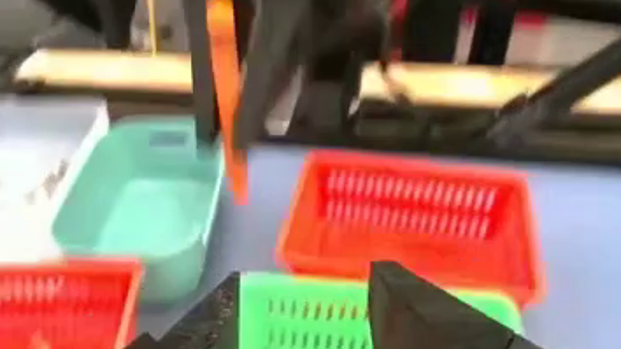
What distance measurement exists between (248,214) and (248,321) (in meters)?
0.138

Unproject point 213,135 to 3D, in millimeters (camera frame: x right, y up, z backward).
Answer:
(-37, 14, -209)

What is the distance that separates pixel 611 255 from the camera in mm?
424

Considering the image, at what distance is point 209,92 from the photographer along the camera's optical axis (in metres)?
0.203

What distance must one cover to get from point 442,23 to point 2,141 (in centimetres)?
58.4

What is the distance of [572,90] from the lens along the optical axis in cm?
47.1

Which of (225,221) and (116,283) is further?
(225,221)

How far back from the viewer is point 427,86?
621mm

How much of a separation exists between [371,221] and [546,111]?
17.1 centimetres

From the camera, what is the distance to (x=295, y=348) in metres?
0.348

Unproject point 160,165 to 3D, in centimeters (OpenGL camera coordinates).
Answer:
(-12.9, 0.7, -47.7)

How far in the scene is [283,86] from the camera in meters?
0.205

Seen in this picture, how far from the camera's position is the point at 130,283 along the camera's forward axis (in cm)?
33.5

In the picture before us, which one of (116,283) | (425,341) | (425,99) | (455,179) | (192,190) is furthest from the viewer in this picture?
(425,99)

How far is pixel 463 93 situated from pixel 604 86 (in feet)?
0.528

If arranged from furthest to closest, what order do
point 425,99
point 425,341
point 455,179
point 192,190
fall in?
1. point 425,99
2. point 192,190
3. point 455,179
4. point 425,341

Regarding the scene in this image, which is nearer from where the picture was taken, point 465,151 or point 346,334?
point 346,334

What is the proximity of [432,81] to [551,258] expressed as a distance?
0.873 feet

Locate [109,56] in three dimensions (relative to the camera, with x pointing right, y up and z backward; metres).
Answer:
(-0.246, 0.144, -0.673)

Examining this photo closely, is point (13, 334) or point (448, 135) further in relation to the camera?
point (448, 135)

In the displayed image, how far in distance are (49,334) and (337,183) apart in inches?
8.97

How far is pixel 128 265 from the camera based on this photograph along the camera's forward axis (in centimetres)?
33.1

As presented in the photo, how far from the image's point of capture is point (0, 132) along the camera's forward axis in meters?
0.481
